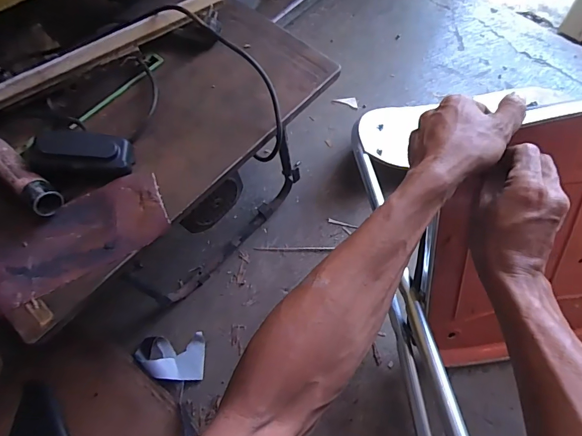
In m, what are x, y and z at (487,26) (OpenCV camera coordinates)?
(0.453, -0.440, 0.879)

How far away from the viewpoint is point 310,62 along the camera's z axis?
550 mm

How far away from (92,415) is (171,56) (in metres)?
0.532

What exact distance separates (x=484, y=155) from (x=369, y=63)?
60.8cm

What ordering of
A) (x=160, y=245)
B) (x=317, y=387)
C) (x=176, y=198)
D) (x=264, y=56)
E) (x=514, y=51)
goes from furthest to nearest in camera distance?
(x=514, y=51) > (x=160, y=245) > (x=264, y=56) > (x=176, y=198) > (x=317, y=387)

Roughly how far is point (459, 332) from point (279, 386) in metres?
0.386

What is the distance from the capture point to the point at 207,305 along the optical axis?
2.143 ft

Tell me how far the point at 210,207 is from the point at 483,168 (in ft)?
1.096

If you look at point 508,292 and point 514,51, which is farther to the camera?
point 514,51

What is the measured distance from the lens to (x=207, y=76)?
55.1 centimetres

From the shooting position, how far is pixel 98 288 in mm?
443

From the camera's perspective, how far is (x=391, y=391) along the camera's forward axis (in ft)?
1.899

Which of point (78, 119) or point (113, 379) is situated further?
point (113, 379)

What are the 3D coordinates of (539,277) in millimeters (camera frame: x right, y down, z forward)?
(214, 51, 322)

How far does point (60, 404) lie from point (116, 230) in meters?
0.314

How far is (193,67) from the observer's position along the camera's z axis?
56.3cm

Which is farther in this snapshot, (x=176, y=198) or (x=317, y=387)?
(x=176, y=198)

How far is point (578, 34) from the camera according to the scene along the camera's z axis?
0.990 metres

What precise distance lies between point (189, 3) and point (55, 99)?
0.221 m

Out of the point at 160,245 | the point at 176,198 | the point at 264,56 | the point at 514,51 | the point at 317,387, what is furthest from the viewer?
the point at 514,51

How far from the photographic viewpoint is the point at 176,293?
2.124 ft

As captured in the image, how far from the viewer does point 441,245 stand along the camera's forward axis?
46.4cm

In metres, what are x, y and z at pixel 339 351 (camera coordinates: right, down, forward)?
(0.037, 0.101, 0.288)
